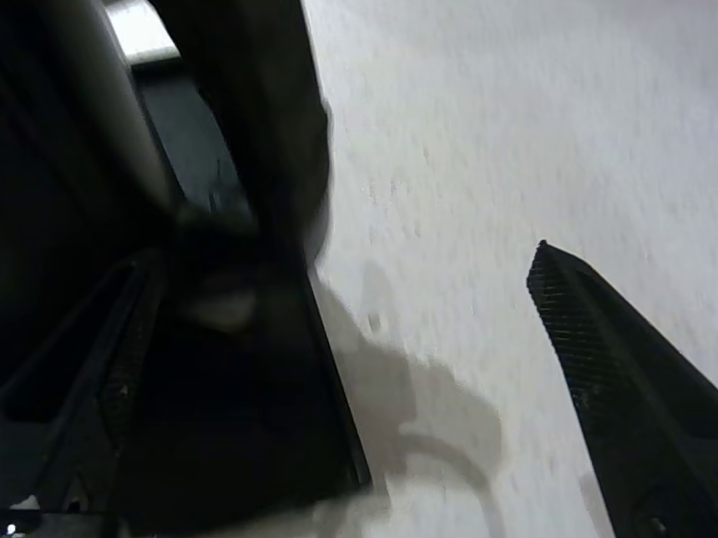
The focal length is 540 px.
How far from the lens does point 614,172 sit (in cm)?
29.0

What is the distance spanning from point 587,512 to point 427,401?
0.068 metres

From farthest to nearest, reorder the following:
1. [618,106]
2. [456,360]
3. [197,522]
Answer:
1. [618,106]
2. [456,360]
3. [197,522]

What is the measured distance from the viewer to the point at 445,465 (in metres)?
0.202

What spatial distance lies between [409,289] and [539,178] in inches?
3.84

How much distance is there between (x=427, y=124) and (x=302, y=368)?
0.514ft

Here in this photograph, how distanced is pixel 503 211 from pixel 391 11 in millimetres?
162

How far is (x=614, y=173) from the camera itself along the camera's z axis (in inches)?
11.38

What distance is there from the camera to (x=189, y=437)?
0.636 feet

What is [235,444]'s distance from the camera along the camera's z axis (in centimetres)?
19.5

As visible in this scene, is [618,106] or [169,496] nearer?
[169,496]

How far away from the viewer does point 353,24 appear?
335 millimetres

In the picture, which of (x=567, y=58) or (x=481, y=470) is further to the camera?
(x=567, y=58)

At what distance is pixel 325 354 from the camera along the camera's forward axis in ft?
0.698

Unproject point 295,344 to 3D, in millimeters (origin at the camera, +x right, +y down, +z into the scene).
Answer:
(-25, 30, 214)

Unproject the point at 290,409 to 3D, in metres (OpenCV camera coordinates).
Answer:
(-0.026, 0.053, 0.203)

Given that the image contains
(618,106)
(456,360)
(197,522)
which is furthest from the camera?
(618,106)

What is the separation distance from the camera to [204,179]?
24.8cm

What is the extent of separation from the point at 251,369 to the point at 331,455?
0.146ft

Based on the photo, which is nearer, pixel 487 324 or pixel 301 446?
pixel 301 446

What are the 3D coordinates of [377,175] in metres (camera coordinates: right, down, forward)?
(0.009, -0.047, 0.275)

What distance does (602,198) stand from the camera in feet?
0.917

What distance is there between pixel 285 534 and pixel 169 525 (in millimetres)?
41
